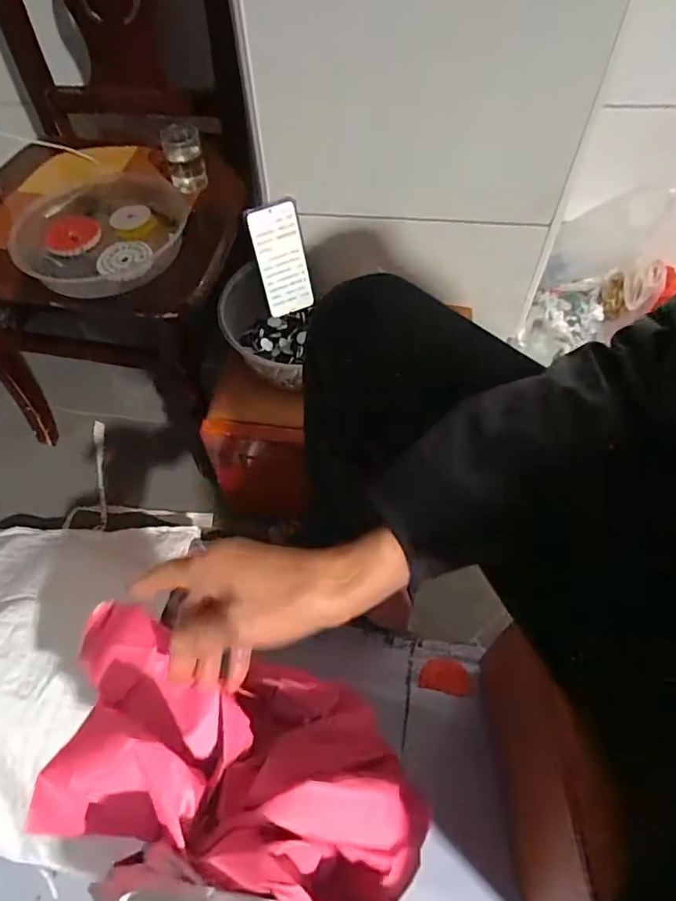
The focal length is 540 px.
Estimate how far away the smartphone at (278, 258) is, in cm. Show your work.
Edges: (268, 204), (297, 312)
Actual span across the view ≈ 16.2 cm
Span in the image = sqrt((297 - 268)^2 + (312 - 204)^2) = 112 px
Distance from the camera = focal length * actual span / span in the image = 540 * 16.2 / 112 = 78.1 cm
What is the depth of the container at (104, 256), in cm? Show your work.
Edges: (10, 259), (191, 205)
Actual span across the view ≈ 25.7 cm
Span in the image = sqrt((191 - 10)^2 + (259 - 205)^2) = 189 px
Distance from the camera = focal length * actual span / span in the image = 540 * 25.7 / 189 = 73.4 cm
